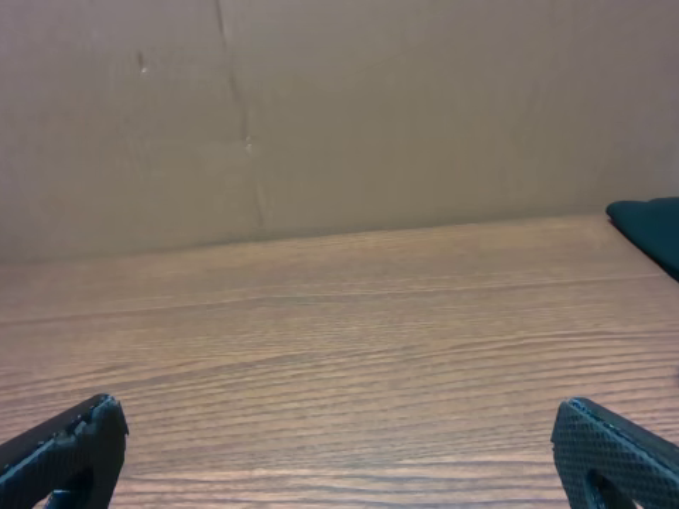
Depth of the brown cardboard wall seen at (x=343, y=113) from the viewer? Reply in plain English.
Measured from the camera, the brown cardboard wall seen at (x=343, y=113) is 0.569 meters away.

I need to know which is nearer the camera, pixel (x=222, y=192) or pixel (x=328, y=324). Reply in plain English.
Measured from the camera, the closer of pixel (x=222, y=192) and pixel (x=328, y=324) is pixel (x=328, y=324).

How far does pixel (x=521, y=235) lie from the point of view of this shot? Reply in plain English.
Pixel (x=521, y=235) sits 0.582 meters from the camera.

